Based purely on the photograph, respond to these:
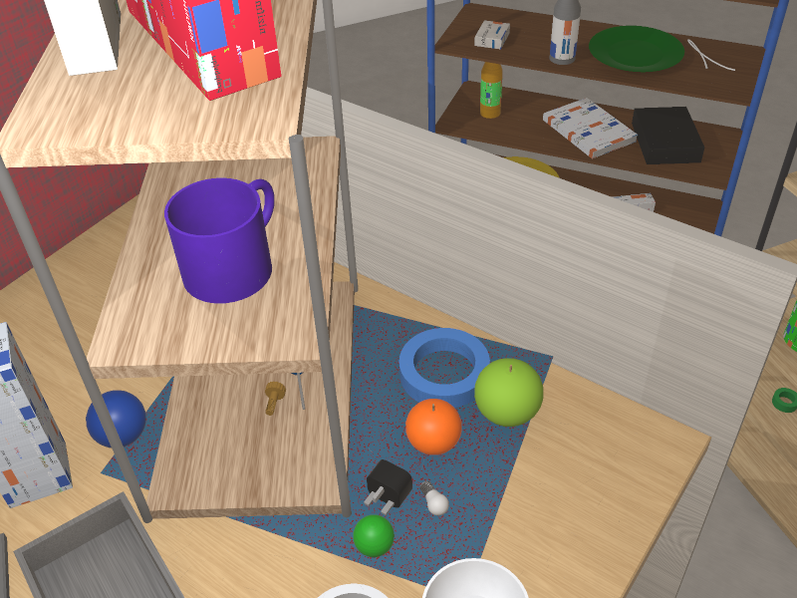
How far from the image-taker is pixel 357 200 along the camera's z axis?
4.620 ft

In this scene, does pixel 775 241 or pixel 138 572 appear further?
pixel 775 241

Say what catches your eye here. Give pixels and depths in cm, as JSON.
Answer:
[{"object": "plug", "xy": [388, 485], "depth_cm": 94.6}]

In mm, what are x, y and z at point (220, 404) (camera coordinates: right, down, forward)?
(-212, 125, 1060)

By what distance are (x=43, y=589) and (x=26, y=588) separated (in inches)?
0.79

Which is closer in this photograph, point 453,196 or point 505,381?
point 505,381

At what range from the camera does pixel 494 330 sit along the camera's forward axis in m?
1.399

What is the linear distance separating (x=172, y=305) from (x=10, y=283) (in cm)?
52.3

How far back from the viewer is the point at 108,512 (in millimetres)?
941

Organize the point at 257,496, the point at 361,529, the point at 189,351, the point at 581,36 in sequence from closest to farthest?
1. the point at 189,351
2. the point at 361,529
3. the point at 257,496
4. the point at 581,36

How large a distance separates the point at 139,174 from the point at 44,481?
1.840 feet

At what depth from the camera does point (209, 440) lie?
1023 mm

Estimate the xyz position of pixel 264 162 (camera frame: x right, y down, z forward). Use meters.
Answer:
(-0.152, -0.155, 1.009)

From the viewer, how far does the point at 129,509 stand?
3.050ft

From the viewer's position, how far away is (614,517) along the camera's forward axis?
95.1cm

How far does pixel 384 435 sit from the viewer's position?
104.0cm

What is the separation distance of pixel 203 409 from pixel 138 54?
469 mm

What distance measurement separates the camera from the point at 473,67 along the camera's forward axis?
328.9cm
